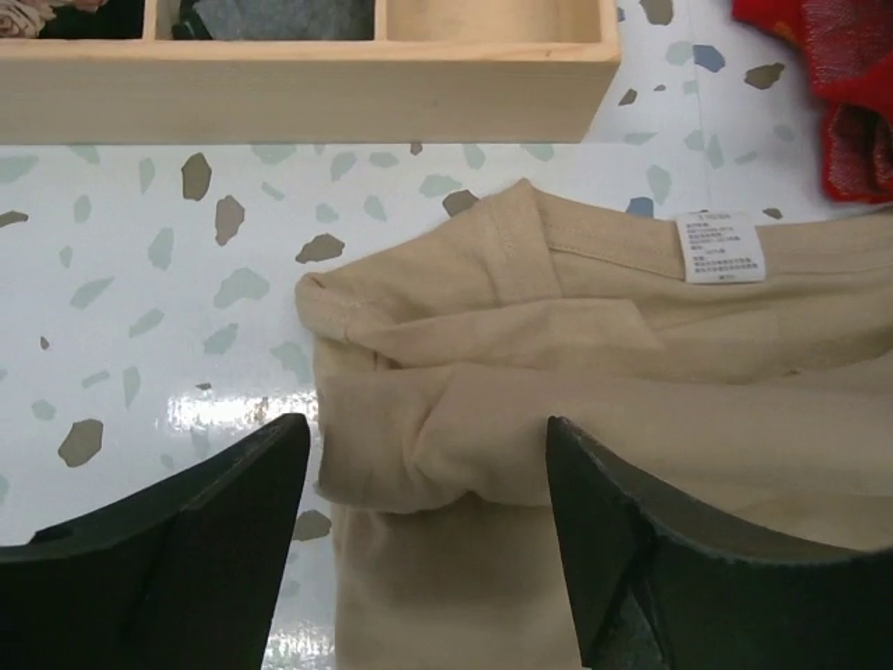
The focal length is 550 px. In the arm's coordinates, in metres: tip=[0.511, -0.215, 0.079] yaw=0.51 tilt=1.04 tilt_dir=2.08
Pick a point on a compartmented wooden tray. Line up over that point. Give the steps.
Compartmented wooden tray: at (451, 70)
Spot straight below the gripper: (425, 429)
Offset right in the picture ≈ 0.007 m
Offset up in the picture ≈ 0.119 m
Picture right, in the arm's axes = (cos(yaw), sin(yaw)) = (cos(0.51), sin(0.51)) = (0.873, 0.488)
Picture up, in the arm's axes = (-sin(yaw), cos(yaw)) = (-0.488, 0.873)
Move = offset right * picture right + offset up * picture up = 0.007 * (0.873, 0.488) + 0.119 * (-0.488, 0.873) = (-0.052, 0.107) m
Goal = tip + move = (0.511, -0.215) + (-0.052, 0.107) = (0.459, -0.108) m
Length of the move = sqrt((-0.052)^2 + 0.107^2) = 0.119 m
Lined up already (within 0.02 m)? 0.119 >= 0.02, so no
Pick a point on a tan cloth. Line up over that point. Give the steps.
Tan cloth: at (540, 306)
Spot straight below the gripper: (425, 429)
Offset right in the picture ≈ 0.041 m
Offset up in the picture ≈ 0.046 m
Picture right, in the arm's axes = (cos(yaw), sin(yaw)) = (cos(0.51), sin(0.51)) = (0.873, 0.488)
Picture up, in the arm's axes = (-sin(yaw), cos(yaw)) = (-0.488, 0.873)
Move = offset right * picture right + offset up * picture up = 0.041 * (0.873, 0.488) + 0.046 * (-0.488, 0.873) = (0.013, 0.060) m
Goal = tip + move = (0.511, -0.215) + (0.013, 0.060) = (0.524, -0.155) m
Length of the move = sqrt(0.013^2 + 0.060^2) = 0.061 m
Lined up already (within 0.02 m)? 0.061 >= 0.02, so no
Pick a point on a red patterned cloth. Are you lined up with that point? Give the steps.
Red patterned cloth: at (844, 35)
Spot straight below the gripper: (425, 429)
Offset right in the picture ≈ 0.155 m
Offset up in the picture ≈ 0.147 m
Picture right, in the arm's axes = (cos(yaw), sin(yaw)) = (cos(0.51), sin(0.51)) = (0.873, 0.488)
Picture up, in the arm's axes = (-sin(yaw), cos(yaw)) = (-0.488, 0.873)
Move = offset right * picture right + offset up * picture up = 0.155 * (0.873, 0.488) + 0.147 * (-0.488, 0.873) = (0.064, 0.204) m
Goal = tip + move = (0.511, -0.215) + (0.064, 0.204) = (0.575, -0.011) m
Length of the move = sqrt(0.064^2 + 0.204^2) = 0.214 m
Lined up (within 0.02 m)? 0.214 >= 0.02, so no
